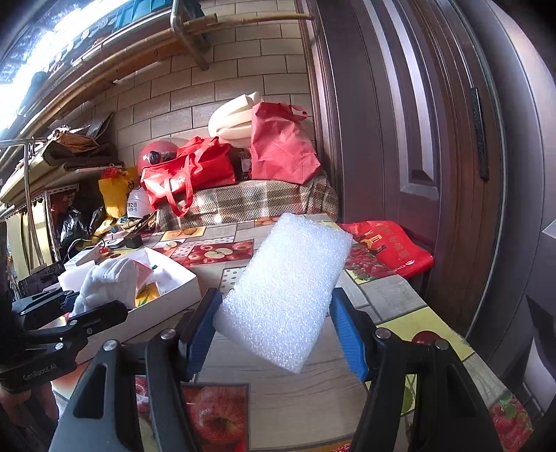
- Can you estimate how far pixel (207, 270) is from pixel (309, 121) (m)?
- They're about 0.909 meters apart.
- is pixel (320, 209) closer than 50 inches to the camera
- Yep.
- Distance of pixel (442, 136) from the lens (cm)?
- That's 37.7 centimeters.
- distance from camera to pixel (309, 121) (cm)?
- Roughly 96.8 centimeters from the viewpoint.
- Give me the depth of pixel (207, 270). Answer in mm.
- Roughly 413 millimeters from the viewpoint.
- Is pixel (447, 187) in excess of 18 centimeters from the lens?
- Yep.
